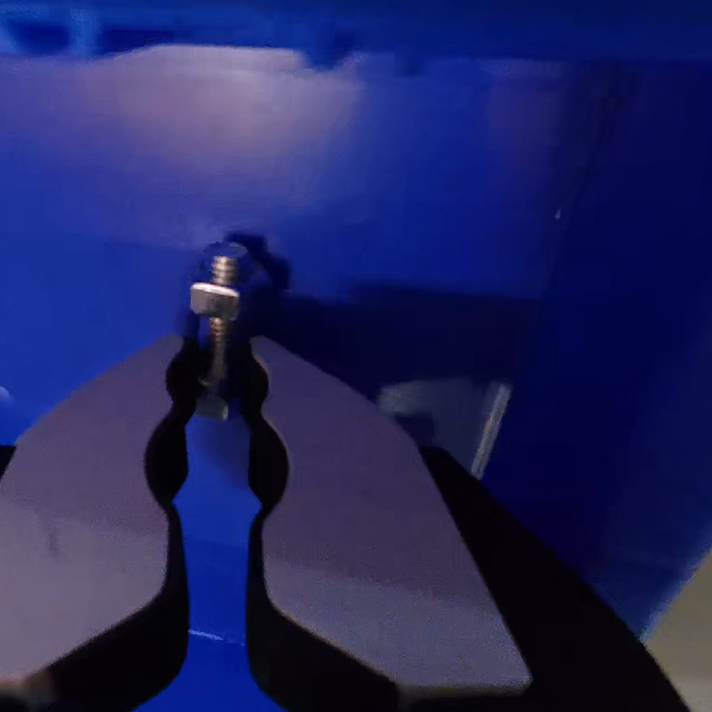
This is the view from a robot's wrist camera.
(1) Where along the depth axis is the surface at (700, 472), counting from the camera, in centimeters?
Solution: Depth: 9.2 cm.
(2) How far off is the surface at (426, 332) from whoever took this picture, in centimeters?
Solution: Roughly 13.8 cm.
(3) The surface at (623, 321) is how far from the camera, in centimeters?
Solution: 10.3 cm, roughly.
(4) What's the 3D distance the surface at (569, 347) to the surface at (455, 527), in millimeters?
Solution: Approximately 48 mm.
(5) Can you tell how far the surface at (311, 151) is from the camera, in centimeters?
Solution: That's 12.0 cm.
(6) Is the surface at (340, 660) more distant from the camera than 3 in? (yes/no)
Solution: no
